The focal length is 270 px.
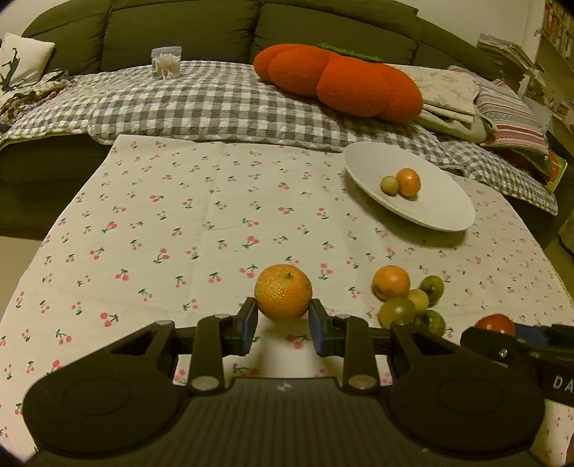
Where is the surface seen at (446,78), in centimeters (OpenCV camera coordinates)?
(48.8, -48.7, 57.7)

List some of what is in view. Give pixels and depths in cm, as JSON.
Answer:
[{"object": "bench", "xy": [144, 216], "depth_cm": 25.7}, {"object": "bumpy orange", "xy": [283, 291], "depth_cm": 14.3}]

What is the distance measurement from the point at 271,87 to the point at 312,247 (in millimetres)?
364

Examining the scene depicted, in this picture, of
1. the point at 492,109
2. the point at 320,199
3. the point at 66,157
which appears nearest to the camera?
the point at 320,199

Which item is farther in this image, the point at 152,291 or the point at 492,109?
the point at 492,109

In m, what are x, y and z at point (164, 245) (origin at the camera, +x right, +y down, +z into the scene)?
(-0.113, 0.004, 0.235)

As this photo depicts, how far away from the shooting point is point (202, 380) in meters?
0.062

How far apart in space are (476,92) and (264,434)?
35.69 inches

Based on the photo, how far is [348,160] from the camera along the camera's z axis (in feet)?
1.123

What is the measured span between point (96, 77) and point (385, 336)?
0.944 m

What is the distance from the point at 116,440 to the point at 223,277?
190mm

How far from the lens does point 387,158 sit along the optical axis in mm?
396

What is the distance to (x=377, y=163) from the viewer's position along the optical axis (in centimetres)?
38.4

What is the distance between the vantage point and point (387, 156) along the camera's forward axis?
39.7 cm

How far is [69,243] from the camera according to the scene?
211 mm

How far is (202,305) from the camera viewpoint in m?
0.200

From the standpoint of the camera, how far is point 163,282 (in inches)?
8.15

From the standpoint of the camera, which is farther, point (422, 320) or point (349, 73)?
point (349, 73)
